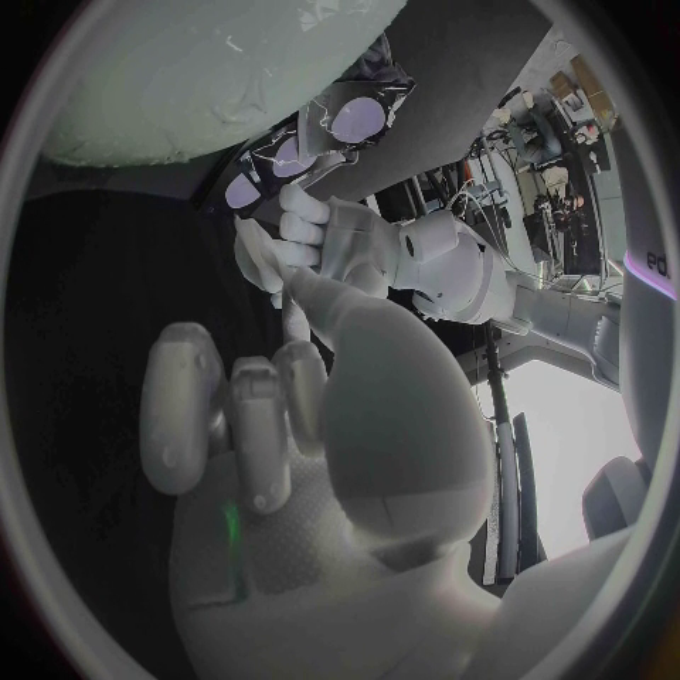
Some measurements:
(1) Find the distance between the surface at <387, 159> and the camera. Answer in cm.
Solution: 37.7 centimetres
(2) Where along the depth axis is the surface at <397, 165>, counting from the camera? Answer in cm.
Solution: 40.7 centimetres
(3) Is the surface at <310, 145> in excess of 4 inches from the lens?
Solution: Yes
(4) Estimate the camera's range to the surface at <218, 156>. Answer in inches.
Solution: 7.3 inches
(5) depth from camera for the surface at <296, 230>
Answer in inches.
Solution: 6.9 inches
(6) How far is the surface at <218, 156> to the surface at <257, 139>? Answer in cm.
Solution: 5.8 centimetres
